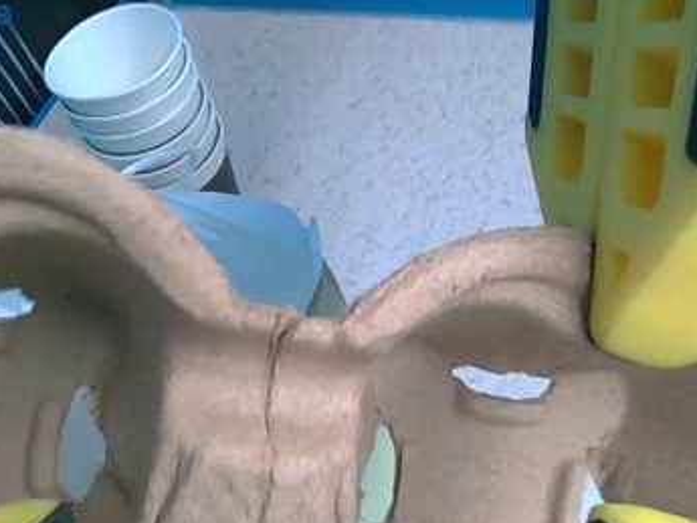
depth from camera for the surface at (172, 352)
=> About 109 mm.
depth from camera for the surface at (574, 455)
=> About 156 mm.
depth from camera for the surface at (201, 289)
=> About 103 mm.
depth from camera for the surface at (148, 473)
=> About 110 mm.
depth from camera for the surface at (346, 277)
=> About 575 mm.
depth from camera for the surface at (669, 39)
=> About 98 mm.
